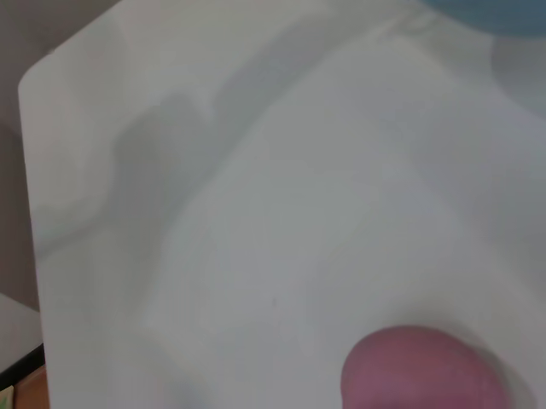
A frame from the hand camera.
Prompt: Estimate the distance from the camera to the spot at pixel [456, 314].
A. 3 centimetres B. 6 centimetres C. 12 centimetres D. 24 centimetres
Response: D. 24 centimetres

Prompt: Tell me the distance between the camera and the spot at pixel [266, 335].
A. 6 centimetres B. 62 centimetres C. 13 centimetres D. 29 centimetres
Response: D. 29 centimetres

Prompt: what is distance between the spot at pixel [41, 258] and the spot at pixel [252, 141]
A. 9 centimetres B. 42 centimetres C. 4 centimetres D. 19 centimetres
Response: D. 19 centimetres

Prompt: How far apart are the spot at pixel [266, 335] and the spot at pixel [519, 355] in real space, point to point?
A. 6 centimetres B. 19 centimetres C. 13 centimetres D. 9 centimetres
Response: C. 13 centimetres

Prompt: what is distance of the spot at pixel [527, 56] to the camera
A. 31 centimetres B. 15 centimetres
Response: A. 31 centimetres

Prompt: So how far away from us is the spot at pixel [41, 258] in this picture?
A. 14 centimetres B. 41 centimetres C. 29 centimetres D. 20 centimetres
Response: B. 41 centimetres

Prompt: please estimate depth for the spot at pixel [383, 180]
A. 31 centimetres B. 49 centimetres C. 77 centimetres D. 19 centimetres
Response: A. 31 centimetres

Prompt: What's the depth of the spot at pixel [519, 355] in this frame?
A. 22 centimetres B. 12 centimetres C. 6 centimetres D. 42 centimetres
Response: A. 22 centimetres

